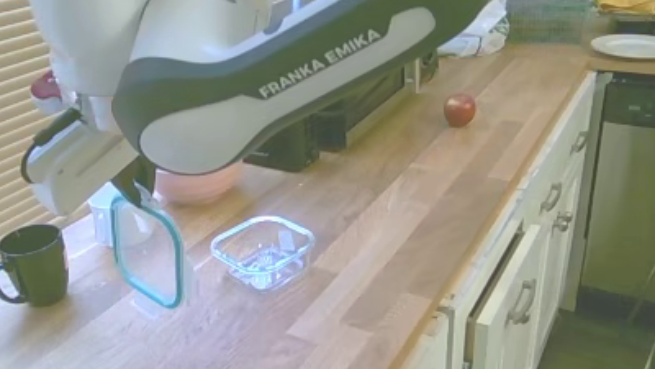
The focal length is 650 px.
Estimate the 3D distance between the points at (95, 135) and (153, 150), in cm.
15.2
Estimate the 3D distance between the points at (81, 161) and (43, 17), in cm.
14.0
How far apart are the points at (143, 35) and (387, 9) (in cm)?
18.4
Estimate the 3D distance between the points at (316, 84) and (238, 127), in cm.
6.0
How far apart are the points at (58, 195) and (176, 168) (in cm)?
17.3
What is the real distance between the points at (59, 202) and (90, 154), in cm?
5.0
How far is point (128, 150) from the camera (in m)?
0.619
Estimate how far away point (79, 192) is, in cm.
59.1
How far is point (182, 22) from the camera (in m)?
0.438
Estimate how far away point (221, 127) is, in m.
0.420
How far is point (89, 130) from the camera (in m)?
0.559
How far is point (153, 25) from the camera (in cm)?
45.0
